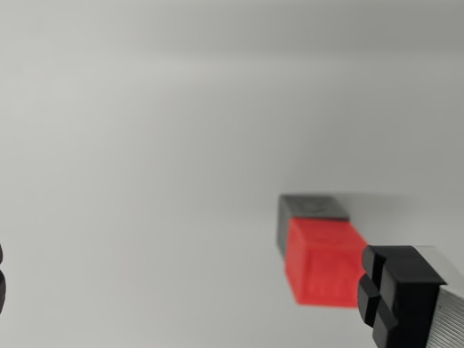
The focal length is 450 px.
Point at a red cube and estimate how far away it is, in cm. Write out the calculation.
Position in the image: (322, 261)
Opposite edges: (321, 304), (328, 220)
Span in the image = √((328 − 321)² + (304 − 220)²) = 84 px
Actual span ≈ 7.1 cm
Distance = focal length × actual span / span in the image = 450 × 7.1 / 84 = 38.0 cm
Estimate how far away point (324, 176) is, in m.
0.459
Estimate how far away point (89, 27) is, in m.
0.430
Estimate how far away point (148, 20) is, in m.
0.429
